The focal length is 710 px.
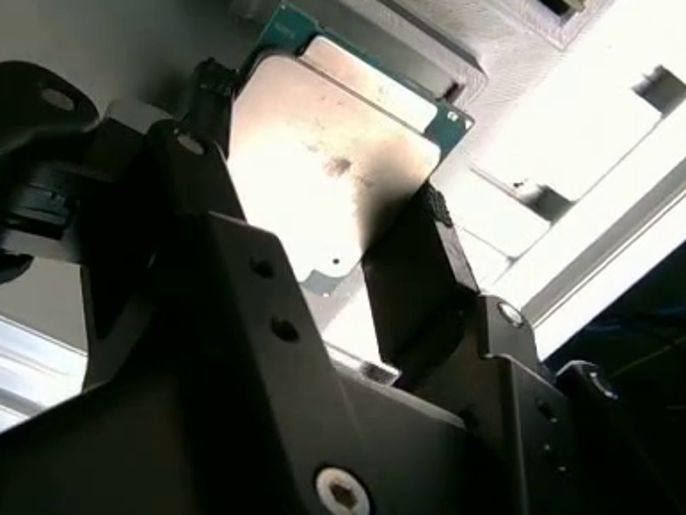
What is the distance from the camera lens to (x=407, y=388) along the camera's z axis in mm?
134

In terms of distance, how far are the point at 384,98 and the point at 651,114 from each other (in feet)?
0.288

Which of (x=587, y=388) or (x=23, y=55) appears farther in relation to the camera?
(x=23, y=55)

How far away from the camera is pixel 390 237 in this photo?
16.2 centimetres

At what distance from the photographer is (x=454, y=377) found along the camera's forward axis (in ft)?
0.395

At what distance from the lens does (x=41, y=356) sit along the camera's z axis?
22.5 cm

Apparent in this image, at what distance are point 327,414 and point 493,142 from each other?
0.136 meters

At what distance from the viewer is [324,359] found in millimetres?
84

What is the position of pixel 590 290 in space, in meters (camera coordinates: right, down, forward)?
(0.075, 0.010, 0.225)

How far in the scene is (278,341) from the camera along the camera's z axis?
81 mm

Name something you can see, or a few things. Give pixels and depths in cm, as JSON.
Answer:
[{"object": "cpu", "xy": [345, 164], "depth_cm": 15.0}]

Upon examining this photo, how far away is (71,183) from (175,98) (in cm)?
7.5

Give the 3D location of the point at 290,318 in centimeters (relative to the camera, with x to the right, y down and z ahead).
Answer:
(-0.6, 0.8, 8.6)

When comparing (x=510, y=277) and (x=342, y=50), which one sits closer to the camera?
(x=342, y=50)

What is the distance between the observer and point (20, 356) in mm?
225

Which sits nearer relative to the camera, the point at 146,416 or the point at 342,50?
the point at 146,416

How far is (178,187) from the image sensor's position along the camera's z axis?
0.330 feet
